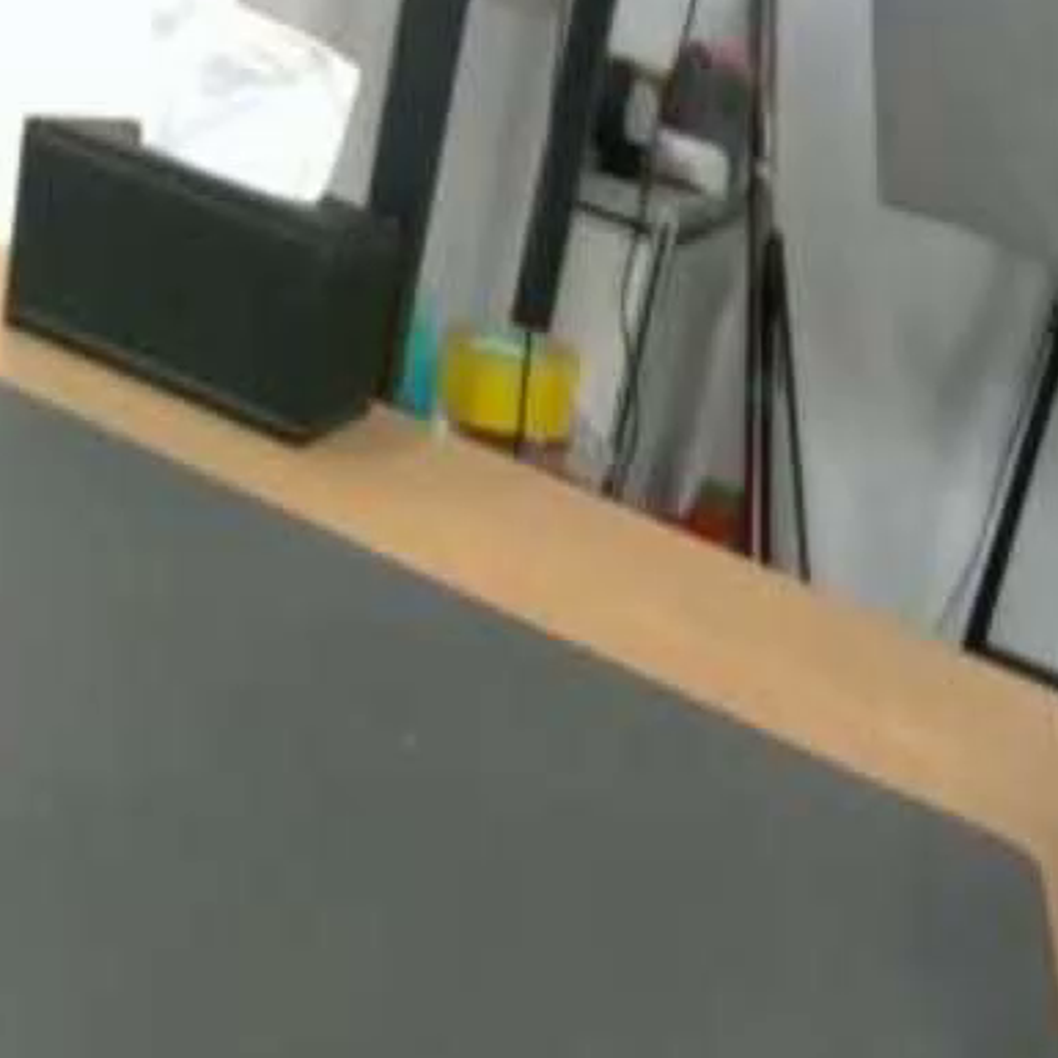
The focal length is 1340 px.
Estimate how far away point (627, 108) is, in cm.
255.3
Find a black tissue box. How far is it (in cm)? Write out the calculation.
Location: (245, 300)
Opposite edges: (18, 210), (392, 348)
Apparent span = sqrt((392 - 18)^2 + (348 - 210)^2) = 399 px
Real span ≈ 23.8 cm
Distance from the camera = focal length * real span / apparent span = 1340 * 23.8 / 399 = 79.9 cm
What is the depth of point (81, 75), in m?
0.954
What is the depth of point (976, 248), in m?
2.885
